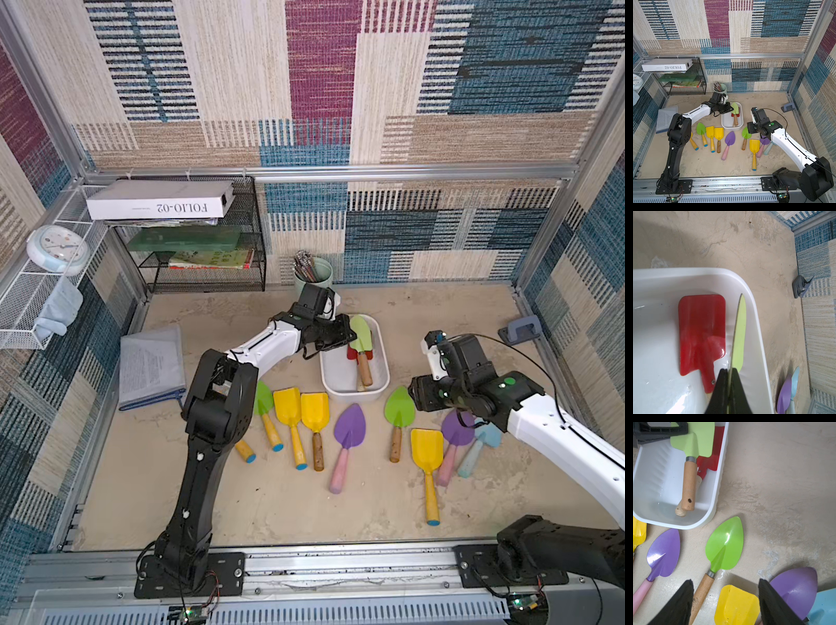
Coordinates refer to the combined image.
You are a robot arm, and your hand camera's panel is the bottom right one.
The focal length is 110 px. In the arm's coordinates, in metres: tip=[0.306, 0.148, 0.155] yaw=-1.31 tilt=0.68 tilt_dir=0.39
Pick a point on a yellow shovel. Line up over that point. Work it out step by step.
Yellow shovel: pixel (737, 604)
Spot straight below the gripper: (732, 565)
Offset right in the picture ≈ 0.007 m
Offset up in the picture ≈ -0.065 m
Picture right, in the arm's axes = (cos(yaw), sin(yaw)) = (cos(-1.31), sin(-1.31)) = (0.258, -0.966)
Picture up, in the arm's axes = (-sin(yaw), cos(yaw)) = (0.966, 0.258)
Move = offset right · picture right + offset up · picture up = 0.007 · (0.258, -0.966) + (-0.065) · (0.966, 0.258) = (-0.061, -0.024) m
New position = tip + move = (0.306, 0.148) + (-0.061, -0.024) = (0.245, 0.124) m
Distance to move = √((-0.061)² + (-0.024)²) = 0.066 m
Lined up to begin with (within 0.02 m)? 0.066 ≥ 0.02, so no
